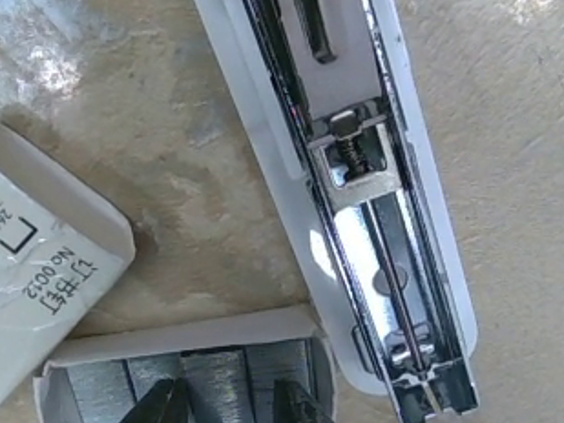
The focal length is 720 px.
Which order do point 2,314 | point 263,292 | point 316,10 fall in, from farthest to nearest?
point 263,292 > point 2,314 > point 316,10

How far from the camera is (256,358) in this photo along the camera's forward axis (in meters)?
0.142

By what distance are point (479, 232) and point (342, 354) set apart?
0.123 feet

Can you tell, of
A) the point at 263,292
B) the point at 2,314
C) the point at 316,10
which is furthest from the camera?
the point at 263,292

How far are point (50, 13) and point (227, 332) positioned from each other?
0.067 meters

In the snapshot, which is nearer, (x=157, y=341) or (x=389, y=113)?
(x=389, y=113)

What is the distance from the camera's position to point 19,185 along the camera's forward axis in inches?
4.60

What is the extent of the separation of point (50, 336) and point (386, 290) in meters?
0.062

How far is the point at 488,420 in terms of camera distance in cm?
17.2

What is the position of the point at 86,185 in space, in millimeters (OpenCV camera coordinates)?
(-37, -5, 136)

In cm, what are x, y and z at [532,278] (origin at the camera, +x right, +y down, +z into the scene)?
(5.3, 1.5, 15.7)

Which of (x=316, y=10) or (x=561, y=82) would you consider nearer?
(x=316, y=10)

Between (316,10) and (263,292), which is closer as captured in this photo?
(316,10)

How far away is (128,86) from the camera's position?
130 mm

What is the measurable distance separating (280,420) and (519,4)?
8.6 cm

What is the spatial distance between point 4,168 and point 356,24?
62 mm

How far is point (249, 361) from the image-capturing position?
0.142 m

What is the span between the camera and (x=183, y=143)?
0.135 meters

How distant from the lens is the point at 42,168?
12.7cm

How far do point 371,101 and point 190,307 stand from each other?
6.6 centimetres

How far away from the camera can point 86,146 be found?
13.3 centimetres

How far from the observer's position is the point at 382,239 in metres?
0.120

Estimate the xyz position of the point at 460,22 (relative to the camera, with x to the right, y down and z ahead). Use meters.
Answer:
(0.031, -0.033, 0.133)
